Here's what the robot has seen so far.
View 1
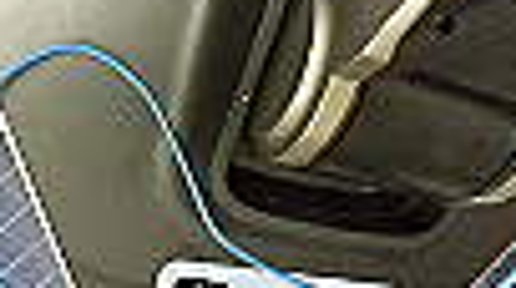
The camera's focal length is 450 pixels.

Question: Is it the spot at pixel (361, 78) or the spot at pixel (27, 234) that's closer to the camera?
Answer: the spot at pixel (361, 78)

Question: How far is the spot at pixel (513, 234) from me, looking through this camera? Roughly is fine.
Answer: 446 millimetres

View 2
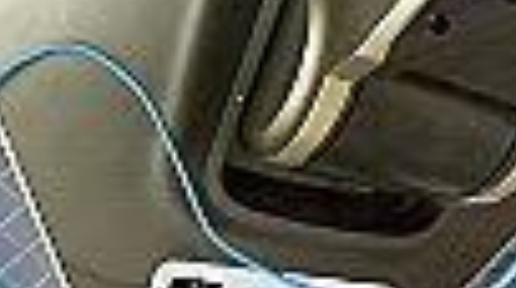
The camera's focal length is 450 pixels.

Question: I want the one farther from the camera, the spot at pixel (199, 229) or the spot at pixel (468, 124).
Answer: the spot at pixel (199, 229)

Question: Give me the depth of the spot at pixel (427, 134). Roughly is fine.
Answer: 265 millimetres

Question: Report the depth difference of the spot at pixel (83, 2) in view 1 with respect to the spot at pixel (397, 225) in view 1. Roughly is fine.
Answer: -112 millimetres

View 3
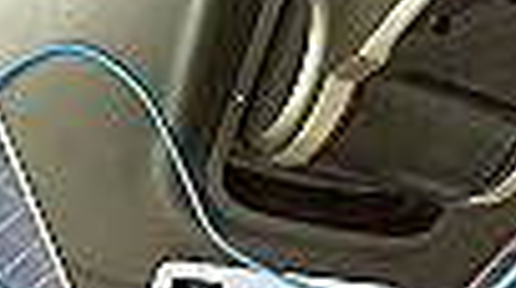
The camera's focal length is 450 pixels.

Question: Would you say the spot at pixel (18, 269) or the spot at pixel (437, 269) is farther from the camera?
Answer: the spot at pixel (18, 269)

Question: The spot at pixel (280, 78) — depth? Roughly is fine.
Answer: 259 millimetres

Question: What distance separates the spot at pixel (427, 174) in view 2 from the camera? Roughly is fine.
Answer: 286 millimetres

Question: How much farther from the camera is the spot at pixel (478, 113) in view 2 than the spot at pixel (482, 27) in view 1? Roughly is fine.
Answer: 72 millimetres

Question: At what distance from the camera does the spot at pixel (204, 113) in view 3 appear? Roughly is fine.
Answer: 294 millimetres

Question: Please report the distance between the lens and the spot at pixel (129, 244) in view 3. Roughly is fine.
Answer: 313 millimetres

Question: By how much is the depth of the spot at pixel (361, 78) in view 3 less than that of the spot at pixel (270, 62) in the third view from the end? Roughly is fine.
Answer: 47 millimetres

